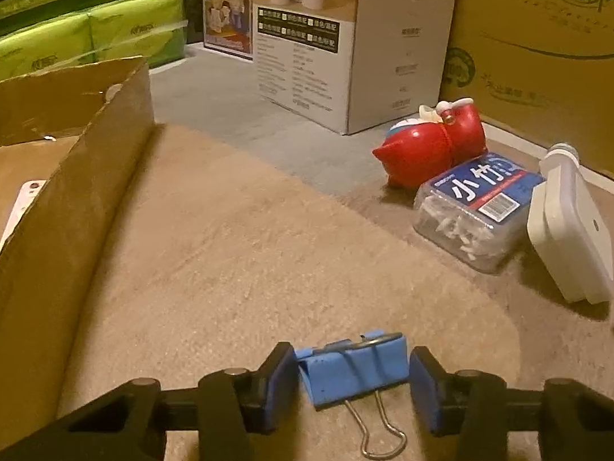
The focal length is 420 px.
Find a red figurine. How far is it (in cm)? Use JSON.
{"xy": [445, 136], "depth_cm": 23.6}
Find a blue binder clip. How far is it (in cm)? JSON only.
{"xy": [344, 369], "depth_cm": 14.6}
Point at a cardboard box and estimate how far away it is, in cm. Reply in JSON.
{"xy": [354, 5], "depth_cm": 26.0}
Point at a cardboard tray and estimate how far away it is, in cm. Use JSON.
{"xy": [20, 308], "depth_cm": 11.4}
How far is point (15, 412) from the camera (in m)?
0.099
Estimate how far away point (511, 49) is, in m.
0.327
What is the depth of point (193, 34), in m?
0.537
